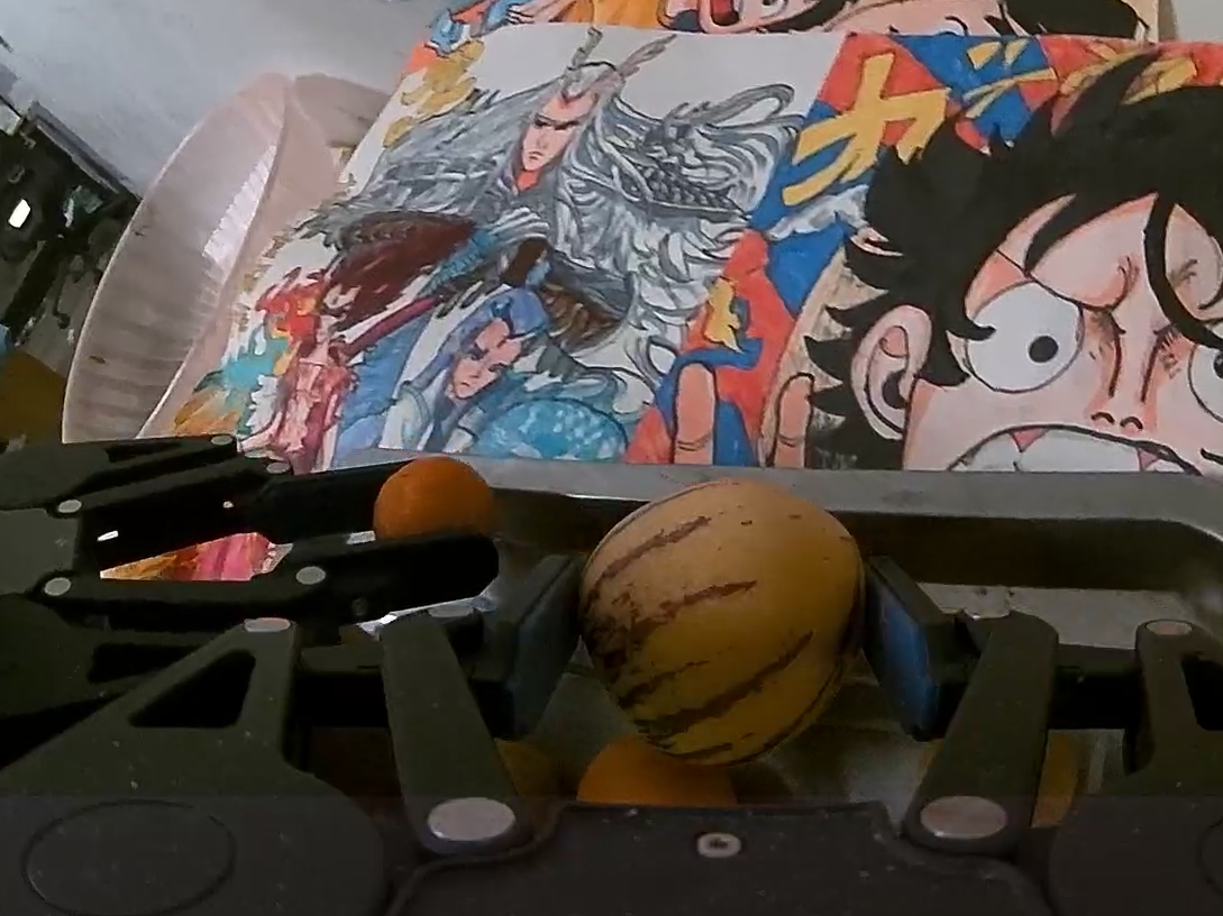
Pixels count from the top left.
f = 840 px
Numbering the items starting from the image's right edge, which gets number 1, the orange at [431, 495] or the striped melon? the striped melon
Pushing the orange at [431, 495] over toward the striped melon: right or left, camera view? right
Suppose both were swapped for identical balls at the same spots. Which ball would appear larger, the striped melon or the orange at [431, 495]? the striped melon
